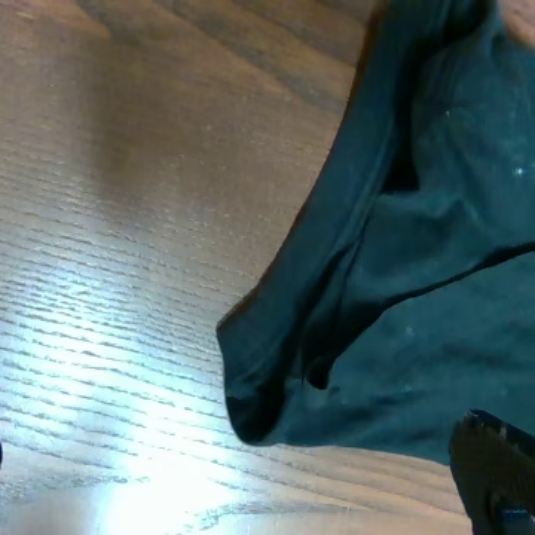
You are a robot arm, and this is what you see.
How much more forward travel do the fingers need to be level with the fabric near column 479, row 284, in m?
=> 0.129
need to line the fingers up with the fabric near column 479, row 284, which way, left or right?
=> right
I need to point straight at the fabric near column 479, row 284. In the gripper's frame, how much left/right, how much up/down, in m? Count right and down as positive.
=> [0.119, 0.034]
